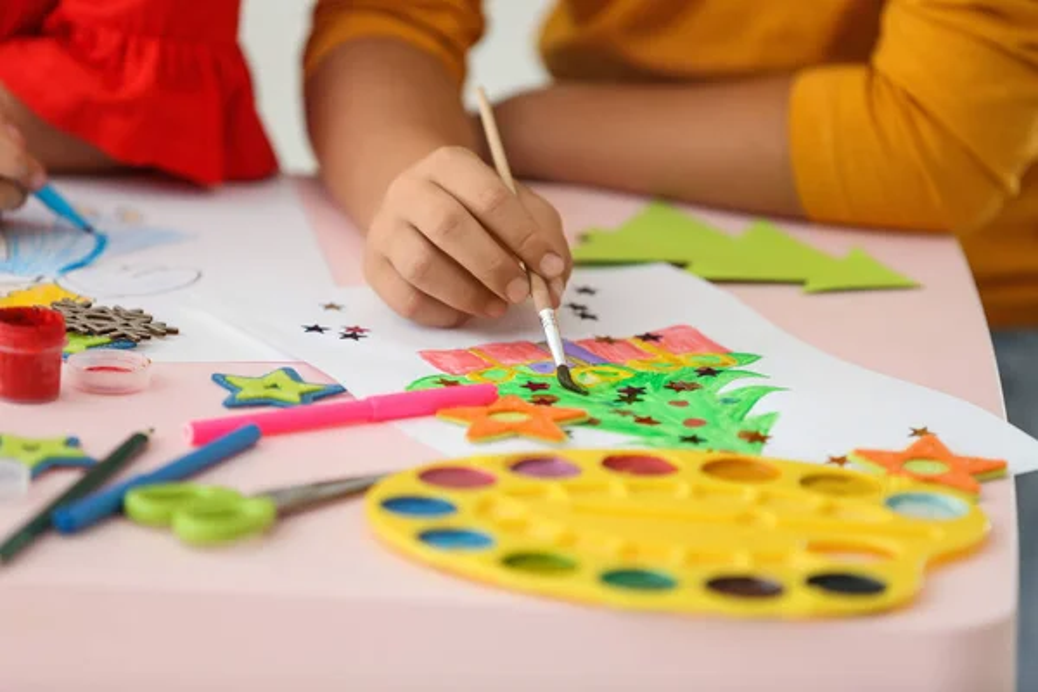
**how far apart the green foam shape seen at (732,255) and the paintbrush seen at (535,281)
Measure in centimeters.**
around 20.0 centimeters

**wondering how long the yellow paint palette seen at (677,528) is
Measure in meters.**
around 0.218 meters

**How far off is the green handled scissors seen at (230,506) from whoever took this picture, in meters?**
around 0.776 meters

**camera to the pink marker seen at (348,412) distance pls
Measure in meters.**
around 0.875 meters

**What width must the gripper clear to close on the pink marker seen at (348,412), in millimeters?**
around 9 millimeters

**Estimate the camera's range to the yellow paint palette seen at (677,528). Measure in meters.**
around 0.776 meters

